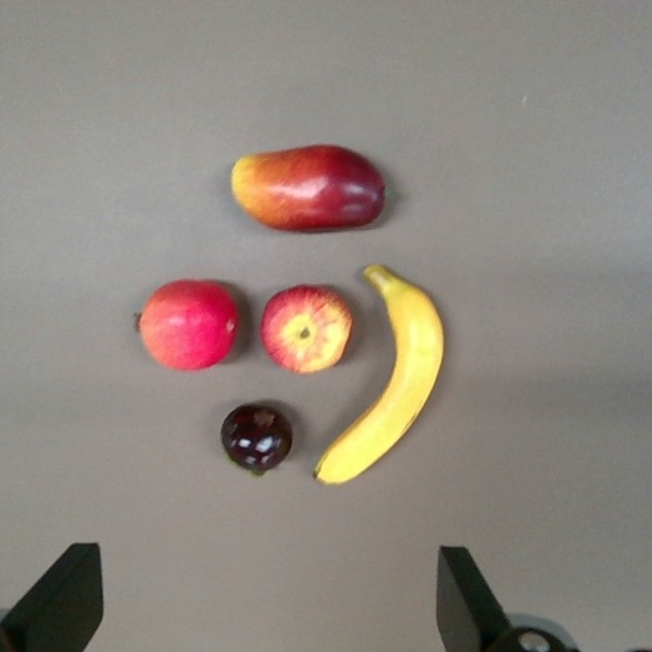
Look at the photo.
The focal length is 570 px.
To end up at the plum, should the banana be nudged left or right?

Left

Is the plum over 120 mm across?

No

